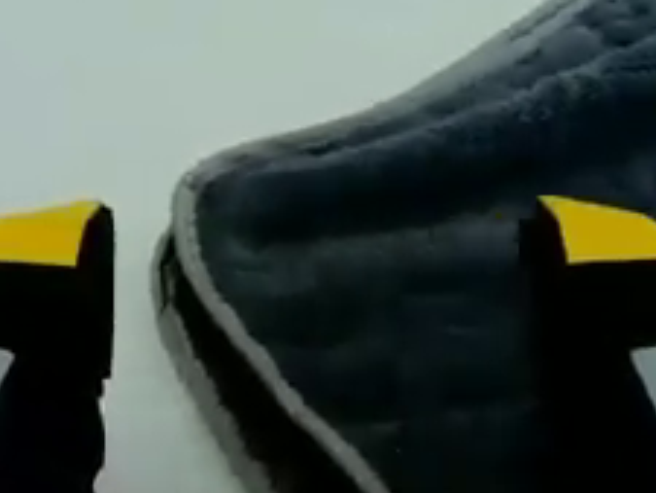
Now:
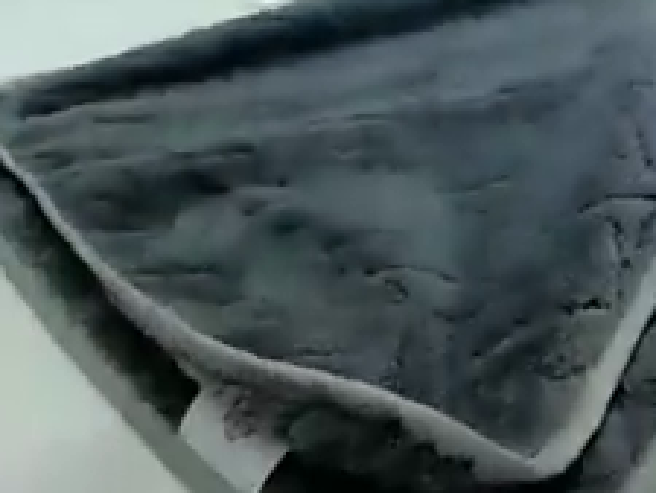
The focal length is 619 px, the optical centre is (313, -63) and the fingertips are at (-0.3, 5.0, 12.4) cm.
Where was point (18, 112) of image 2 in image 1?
[245, 231]
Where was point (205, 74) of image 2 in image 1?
[569, 168]
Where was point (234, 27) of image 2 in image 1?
[592, 71]
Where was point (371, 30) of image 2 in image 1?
out of view
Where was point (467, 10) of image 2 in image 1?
out of view
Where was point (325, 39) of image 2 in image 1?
out of view
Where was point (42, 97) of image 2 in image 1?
[282, 204]
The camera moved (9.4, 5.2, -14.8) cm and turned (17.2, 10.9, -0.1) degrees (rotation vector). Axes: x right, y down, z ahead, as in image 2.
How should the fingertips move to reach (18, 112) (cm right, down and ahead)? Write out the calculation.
Match in image 1: (245, 231)
Lens distortion: large, but it mostly cancels out here
Corrected for the turn = (245, 231) rotated by (-17.2, -10.9, 0.1) degrees = (89, 530)
Shift in y = 530 - 112 = 418 px
Pixels from centre = 530 - (-63) = 593 px
Depth = (focal length * move down - pixels from centre * move ahead) / shift = (619 * 5.2 - 593 * (-14.8)) / 418 = (3218.8 - (-8776.4)) / 418 = 11995.2 / 418 = 28.7 cm
Right of the camera ~ -15.4 cm
Down from the camera ~ 9.1 cm
From the fingertips = (right, down, depth) - fingertips = (-15.4, 9.1, 28.7) - (-0.3, 5.0, 12.4) = (-15.1, 4.1, 16.3) cm
Between the fingers? no
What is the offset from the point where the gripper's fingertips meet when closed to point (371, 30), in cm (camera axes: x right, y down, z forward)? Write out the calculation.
Match in image 1: out of view, so can't triangulate
Depth ~ 31.5 cm
Right of the camera = (x - centre x) * depth / focal length = (371 - 313) * 31.5 / 619 = 3.0 cm
Down from the camera = (y - centre y) * depth / focal length = (30 - (-63)) * 31.5 / 619 = 4.7 cm
From the fingertips = (right, down, depth) - fingertips = (3.0, 4.7, 31.5) - (-0.3, 5.0, 12.4) = (3.3, -0.3, 19.1) cm
Between the fingers? no
